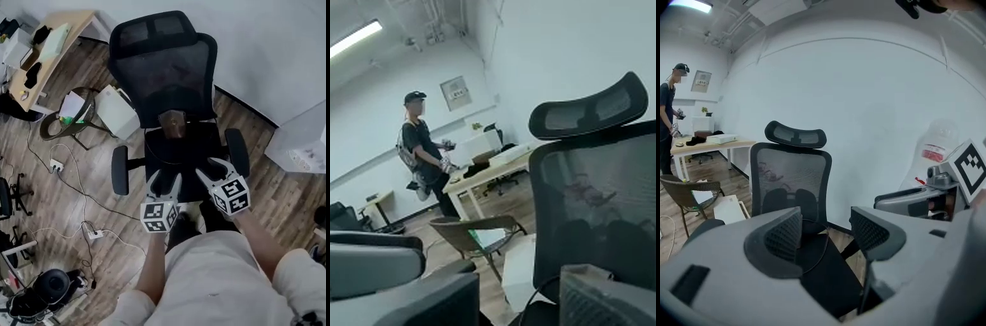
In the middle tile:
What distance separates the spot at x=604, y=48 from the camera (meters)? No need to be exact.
Estimated at 0.7 m.
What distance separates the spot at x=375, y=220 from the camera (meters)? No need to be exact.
Estimated at 3.4 m.
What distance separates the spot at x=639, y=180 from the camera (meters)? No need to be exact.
Estimated at 0.4 m.
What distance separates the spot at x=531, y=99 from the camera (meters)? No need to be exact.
Estimated at 1.9 m.
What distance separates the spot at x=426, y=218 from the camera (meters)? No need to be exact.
Estimated at 3.3 m.
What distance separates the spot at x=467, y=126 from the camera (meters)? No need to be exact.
Estimated at 3.5 m.
